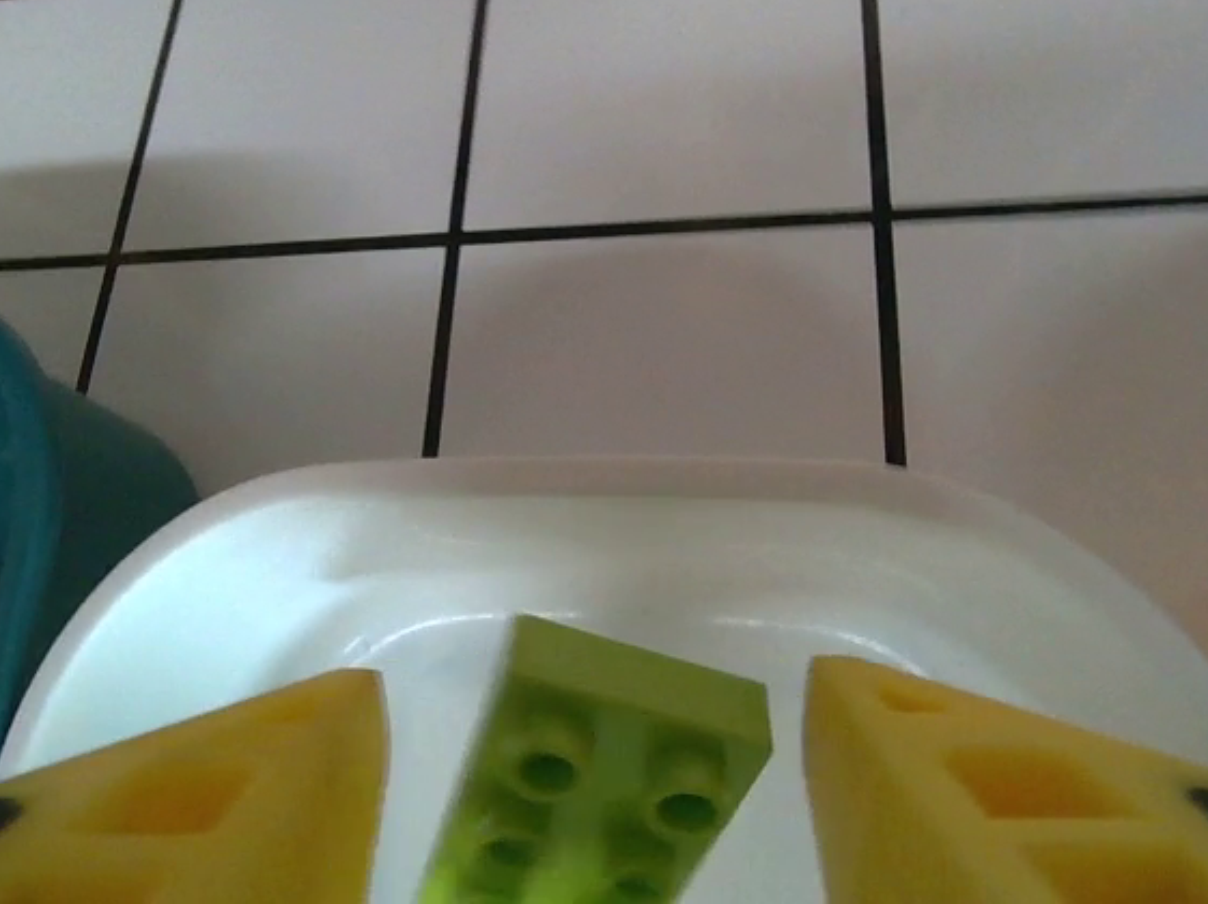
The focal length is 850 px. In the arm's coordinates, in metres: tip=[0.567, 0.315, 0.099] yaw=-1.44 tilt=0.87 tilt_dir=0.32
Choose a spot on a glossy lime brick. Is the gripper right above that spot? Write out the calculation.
Glossy lime brick: pixel (619, 754)
Spot straight below the gripper: (590, 710)
Offset right in the image: about 0.003 m
Offset up in the image: about -0.004 m
Image right, in the arm's axes = (cos(yaw), sin(yaw)) = (cos(-1.44), sin(-1.44)) = (0.130, -0.991)
Image up, in the arm's axes = (-sin(yaw), cos(yaw)) = (0.991, 0.130)
Move = offset right * image right + offset up * image up = 0.003 * (0.130, -0.991) + (-0.004) * (0.991, 0.130) = (-0.004, -0.003) m
Target = tip + move = (0.567, 0.315) + (-0.004, -0.003) = (0.563, 0.312) m
Distance to move = sqrt((-0.004)^2 + (-0.003)^2) = 0.005 m
Lined up (within 0.02 m)? 0.005 < 0.02, so yes
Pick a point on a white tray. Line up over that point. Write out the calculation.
White tray: pixel (748, 569)
Spot straight below the gripper: (590, 710)
Offset right in the image: about 0.017 m
Offset up in the image: about 0.021 m
Image right, in the arm's axes = (cos(yaw), sin(yaw)) = (cos(-1.44), sin(-1.44)) = (0.130, -0.991)
Image up, in the arm's axes = (-sin(yaw), cos(yaw)) = (0.991, 0.130)
Move = offset right * image right + offset up * image up = 0.017 * (0.130, -0.991) + 0.021 * (0.991, 0.130) = (0.023, -0.014) m
Target = tip + move = (0.567, 0.315) + (0.023, -0.014) = (0.590, 0.301) m
Distance to move = sqrt(0.023^2 + (-0.014)^2) = 0.027 m
Lined up already (within 0.02 m)? 0.027 >= 0.02, so no
